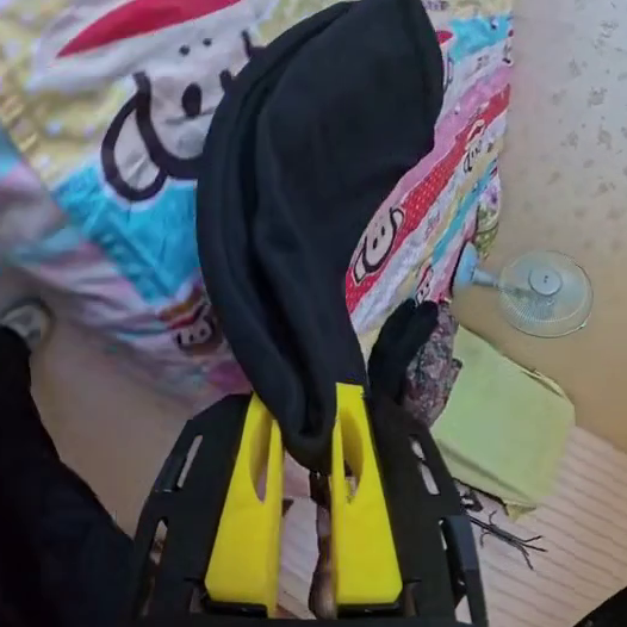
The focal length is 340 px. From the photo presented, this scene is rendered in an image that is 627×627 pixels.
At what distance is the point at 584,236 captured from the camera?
141.8 cm

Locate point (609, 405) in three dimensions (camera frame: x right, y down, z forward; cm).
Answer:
(235.5, 57.5, 197.8)

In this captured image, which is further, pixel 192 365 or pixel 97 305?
pixel 192 365

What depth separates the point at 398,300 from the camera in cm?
89.6

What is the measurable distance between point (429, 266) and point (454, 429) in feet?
4.93

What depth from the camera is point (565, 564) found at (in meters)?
1.72

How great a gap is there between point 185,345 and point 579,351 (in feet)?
8.35

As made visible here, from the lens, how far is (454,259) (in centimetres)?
139.1

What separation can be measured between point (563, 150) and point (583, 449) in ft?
8.19

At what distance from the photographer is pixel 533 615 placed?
153.8cm

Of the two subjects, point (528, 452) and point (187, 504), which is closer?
point (187, 504)

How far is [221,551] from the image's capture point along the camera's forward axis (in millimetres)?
58

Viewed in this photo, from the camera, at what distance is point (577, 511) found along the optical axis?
1.95m

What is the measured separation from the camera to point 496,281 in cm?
155.5

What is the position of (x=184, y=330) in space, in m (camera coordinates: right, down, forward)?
(-0.115, 0.012, 0.289)

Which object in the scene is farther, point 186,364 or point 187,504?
point 186,364

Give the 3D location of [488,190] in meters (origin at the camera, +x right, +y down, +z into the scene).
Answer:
(0.784, -0.599, 1.410)

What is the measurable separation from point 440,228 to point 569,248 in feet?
3.65

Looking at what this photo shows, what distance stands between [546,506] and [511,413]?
92.3 cm

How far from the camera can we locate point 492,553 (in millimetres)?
1887

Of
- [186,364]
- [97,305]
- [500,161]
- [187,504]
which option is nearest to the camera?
[187,504]

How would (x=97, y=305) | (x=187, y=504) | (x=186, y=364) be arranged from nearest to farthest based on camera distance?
(x=187, y=504) < (x=97, y=305) < (x=186, y=364)

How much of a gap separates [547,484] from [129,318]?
268.8 centimetres
